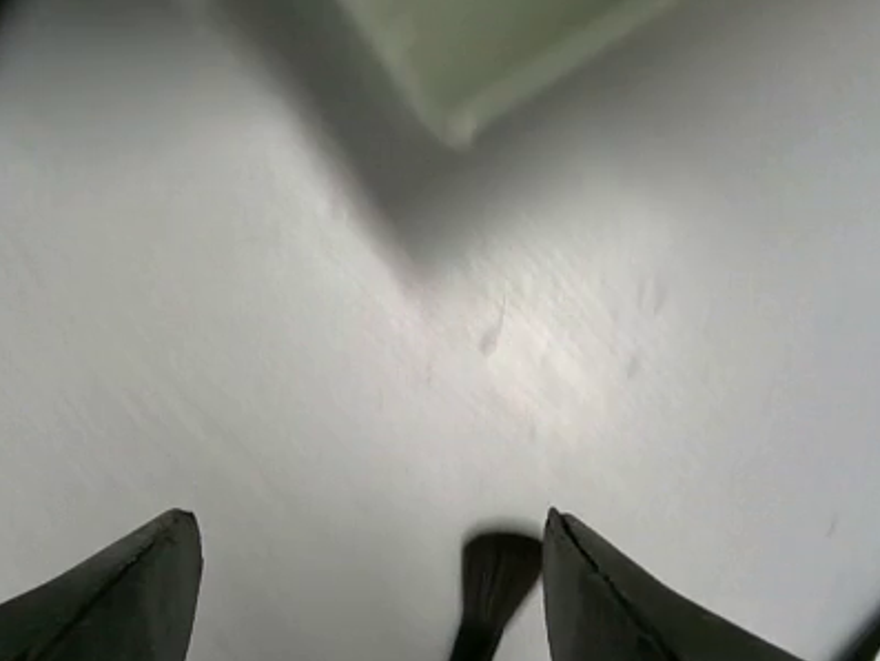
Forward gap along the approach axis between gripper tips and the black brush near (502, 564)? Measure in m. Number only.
0.059
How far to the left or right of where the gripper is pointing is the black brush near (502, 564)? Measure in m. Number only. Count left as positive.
-0.036
